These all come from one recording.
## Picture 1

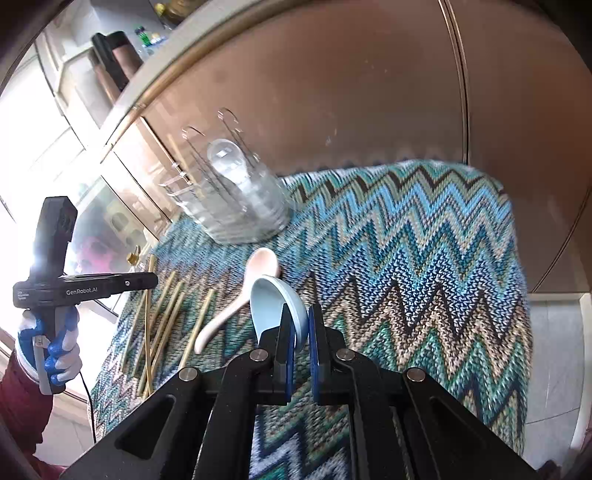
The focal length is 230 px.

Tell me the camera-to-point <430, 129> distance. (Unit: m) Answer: 0.236 m
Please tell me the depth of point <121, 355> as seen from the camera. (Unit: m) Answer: 0.271 m
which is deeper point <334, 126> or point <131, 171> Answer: point <131, 171>
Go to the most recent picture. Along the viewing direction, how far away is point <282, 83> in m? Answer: 0.250 m
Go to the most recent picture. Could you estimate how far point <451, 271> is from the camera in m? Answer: 0.167 m
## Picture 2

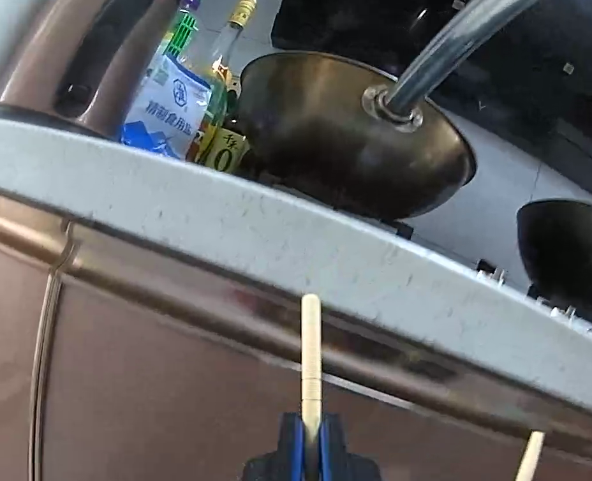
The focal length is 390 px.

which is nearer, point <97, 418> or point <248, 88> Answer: point <97, 418>
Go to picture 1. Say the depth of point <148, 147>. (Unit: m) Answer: 0.420 m
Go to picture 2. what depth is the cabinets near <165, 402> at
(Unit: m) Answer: 0.201 m
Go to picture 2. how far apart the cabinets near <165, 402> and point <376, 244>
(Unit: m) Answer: 0.145 m
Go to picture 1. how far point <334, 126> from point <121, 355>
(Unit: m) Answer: 0.506 m
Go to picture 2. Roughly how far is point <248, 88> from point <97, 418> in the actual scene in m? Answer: 0.376 m
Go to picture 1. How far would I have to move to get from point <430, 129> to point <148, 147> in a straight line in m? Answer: 0.581 m
